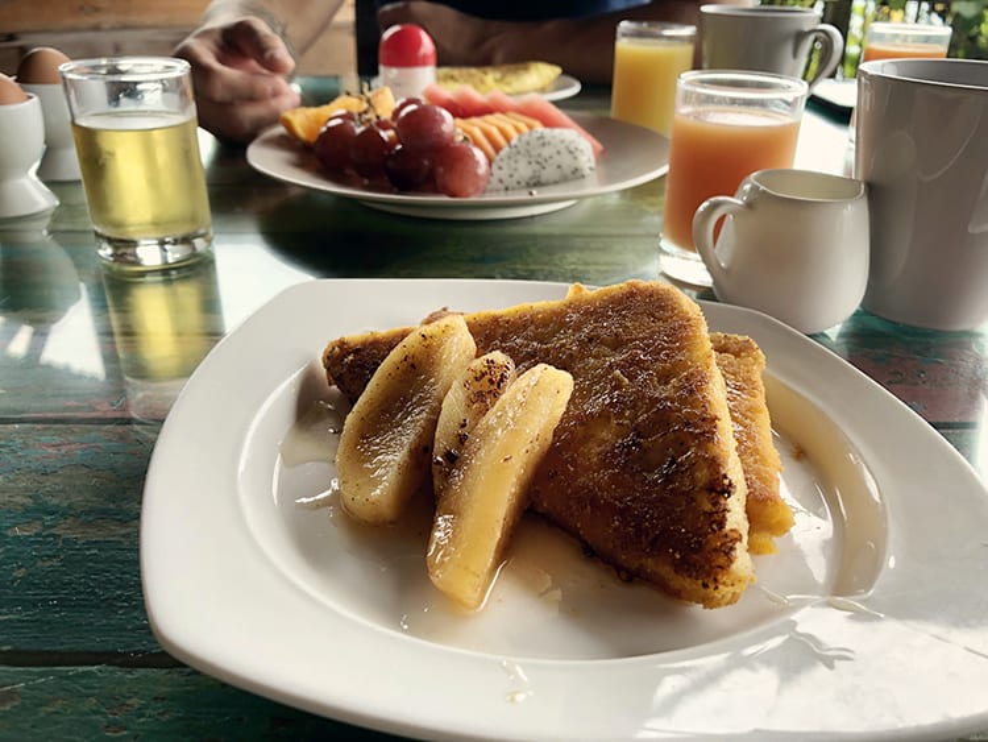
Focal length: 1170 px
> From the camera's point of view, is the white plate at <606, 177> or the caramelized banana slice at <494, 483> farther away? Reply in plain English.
As for the caramelized banana slice at <494, 483> and the white plate at <606, 177>, the farther away is the white plate.
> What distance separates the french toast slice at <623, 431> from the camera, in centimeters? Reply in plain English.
The distance between the lens and the french toast slice at <623, 431> is 36.7 centimeters.
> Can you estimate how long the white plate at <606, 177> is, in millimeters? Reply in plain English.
Lengthwise, the white plate at <606, 177> comes in at around 215 millimeters.
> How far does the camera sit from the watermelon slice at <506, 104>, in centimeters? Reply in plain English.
From where the picture was taken, the watermelon slice at <506, 104> is about 71.8 centimeters away.
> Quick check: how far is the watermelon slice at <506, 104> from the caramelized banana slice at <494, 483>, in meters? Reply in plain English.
In the real scene, the watermelon slice at <506, 104> and the caramelized banana slice at <494, 483> are separated by 0.419 meters, point to point.
